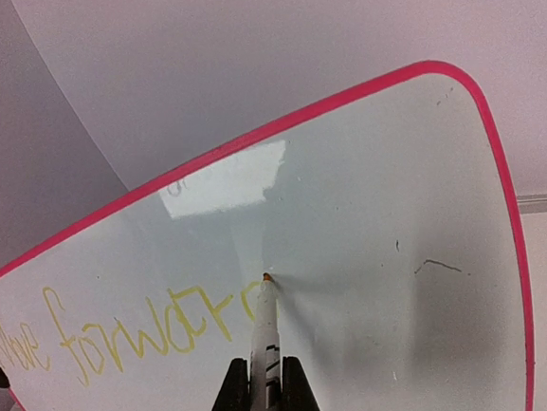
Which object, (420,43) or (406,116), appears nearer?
(406,116)

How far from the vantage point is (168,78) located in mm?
527

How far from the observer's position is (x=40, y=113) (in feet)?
1.976

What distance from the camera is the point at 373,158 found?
0.129 m

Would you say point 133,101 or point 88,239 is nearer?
point 88,239

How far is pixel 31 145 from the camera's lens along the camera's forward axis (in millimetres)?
585

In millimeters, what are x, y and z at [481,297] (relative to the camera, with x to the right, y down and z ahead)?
(98, 43, 129)

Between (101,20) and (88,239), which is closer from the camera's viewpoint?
(88,239)

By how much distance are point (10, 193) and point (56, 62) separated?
12.38 inches

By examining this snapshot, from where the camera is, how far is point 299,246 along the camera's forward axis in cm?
14.0

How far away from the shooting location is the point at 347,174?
132mm

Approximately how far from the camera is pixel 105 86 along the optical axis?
23.33 inches

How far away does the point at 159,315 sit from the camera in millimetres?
154

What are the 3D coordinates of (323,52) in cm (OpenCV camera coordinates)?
(6.8, -20.6, 40.5)

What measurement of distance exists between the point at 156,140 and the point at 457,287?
63.4cm

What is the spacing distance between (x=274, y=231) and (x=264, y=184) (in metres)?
0.020

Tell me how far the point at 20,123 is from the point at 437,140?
0.782 meters

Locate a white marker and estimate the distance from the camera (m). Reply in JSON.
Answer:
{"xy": [264, 327], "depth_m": 0.110}
